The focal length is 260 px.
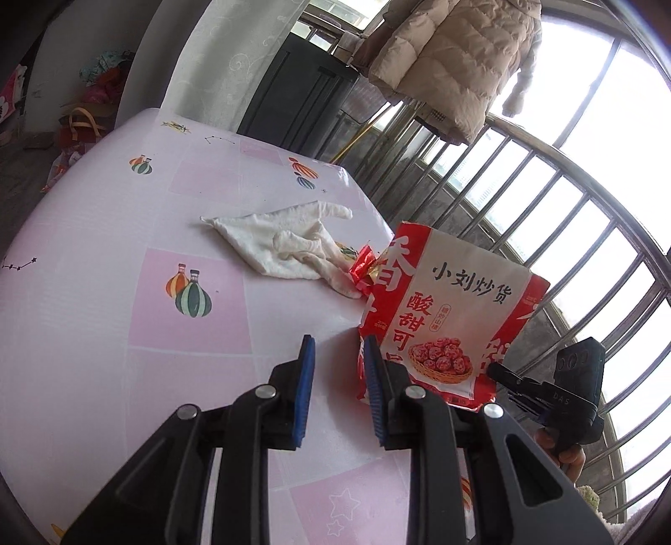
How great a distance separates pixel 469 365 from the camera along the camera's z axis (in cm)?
20.9

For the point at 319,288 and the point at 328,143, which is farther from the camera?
the point at 328,143

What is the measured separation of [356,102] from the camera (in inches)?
43.75

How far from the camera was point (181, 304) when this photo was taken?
0.540 feet

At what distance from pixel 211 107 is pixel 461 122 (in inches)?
31.24

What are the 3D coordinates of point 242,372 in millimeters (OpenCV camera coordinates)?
(-63, 61, 159)

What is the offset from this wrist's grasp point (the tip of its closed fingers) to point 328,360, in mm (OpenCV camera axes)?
(-5, 30, 76)

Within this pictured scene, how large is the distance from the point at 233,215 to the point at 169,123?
1.017 feet

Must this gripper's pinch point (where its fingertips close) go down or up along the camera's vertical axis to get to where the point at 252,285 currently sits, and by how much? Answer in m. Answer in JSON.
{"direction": "up", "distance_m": 0.032}

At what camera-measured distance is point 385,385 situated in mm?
81

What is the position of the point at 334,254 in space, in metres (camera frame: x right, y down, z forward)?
(-0.001, -0.032, 0.296)

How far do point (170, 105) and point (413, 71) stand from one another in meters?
0.744

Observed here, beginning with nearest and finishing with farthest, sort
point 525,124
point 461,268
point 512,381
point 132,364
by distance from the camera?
1. point 132,364
2. point 461,268
3. point 512,381
4. point 525,124

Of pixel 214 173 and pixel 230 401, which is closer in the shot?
pixel 230 401

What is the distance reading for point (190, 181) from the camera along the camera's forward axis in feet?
0.875

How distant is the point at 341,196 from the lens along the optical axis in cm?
48.7

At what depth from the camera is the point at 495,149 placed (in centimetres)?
86.0

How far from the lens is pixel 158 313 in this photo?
0.148 meters

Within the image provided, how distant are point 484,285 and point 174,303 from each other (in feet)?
0.761

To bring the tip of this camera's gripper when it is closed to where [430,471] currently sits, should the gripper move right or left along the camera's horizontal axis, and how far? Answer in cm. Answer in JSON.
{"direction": "right", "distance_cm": 2.2}

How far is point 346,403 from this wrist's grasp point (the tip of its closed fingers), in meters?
0.081

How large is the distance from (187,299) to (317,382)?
117 mm

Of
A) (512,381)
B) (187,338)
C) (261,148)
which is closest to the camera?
(187,338)

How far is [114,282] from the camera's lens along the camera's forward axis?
13.7cm

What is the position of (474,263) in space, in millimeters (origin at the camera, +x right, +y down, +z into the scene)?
(101, -14, 168)

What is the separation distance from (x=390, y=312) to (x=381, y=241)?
249 millimetres

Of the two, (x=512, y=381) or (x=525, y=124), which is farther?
(x=525, y=124)
